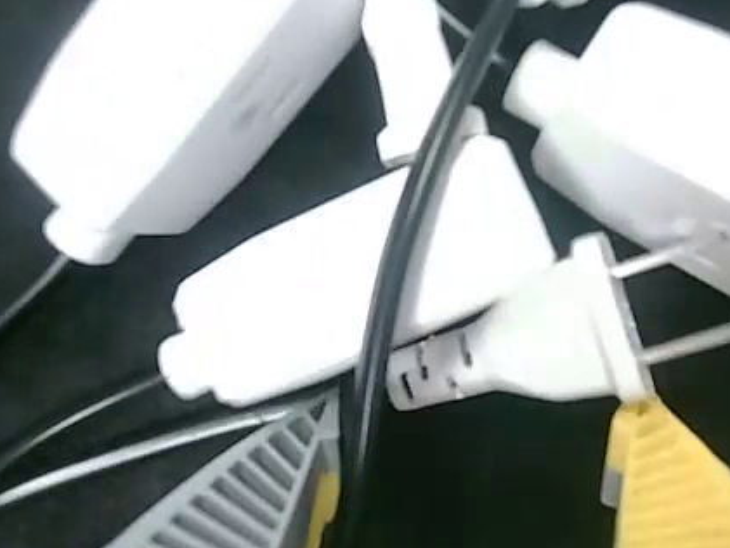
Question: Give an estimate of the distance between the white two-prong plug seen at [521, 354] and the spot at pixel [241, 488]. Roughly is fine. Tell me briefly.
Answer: roughly 0.04 metres

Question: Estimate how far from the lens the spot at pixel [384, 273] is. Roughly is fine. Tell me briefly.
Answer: 0.11 metres.

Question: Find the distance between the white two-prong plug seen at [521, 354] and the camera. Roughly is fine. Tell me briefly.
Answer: The white two-prong plug seen at [521, 354] sits about 0.12 metres away.

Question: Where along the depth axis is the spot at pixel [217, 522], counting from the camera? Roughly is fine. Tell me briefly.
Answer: Estimated at 0.10 metres.

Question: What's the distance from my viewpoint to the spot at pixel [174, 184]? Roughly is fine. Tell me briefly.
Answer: The spot at pixel [174, 184] sits about 0.11 metres away.

